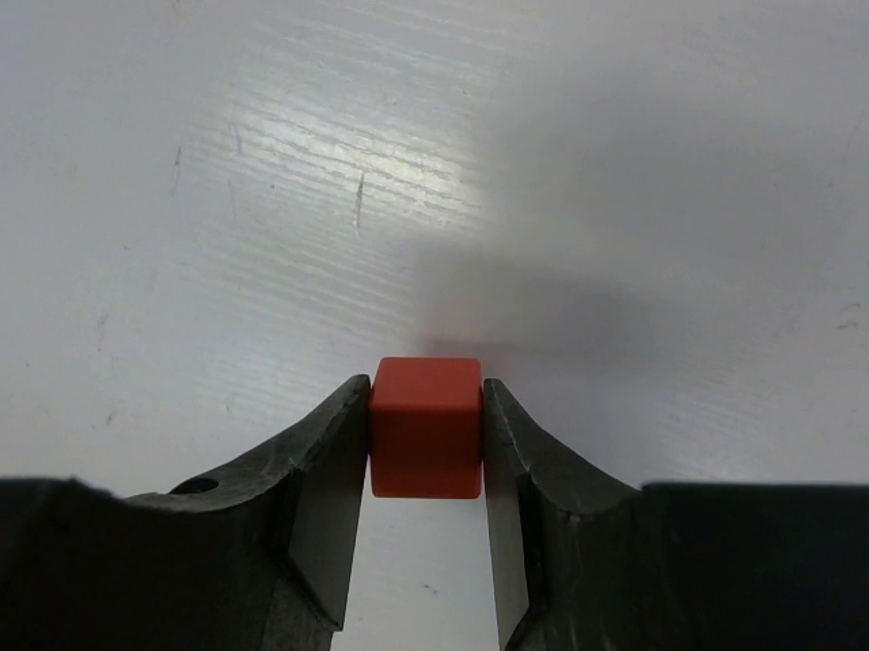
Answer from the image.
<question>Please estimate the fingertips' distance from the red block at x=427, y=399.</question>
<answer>0.013 meters.</answer>
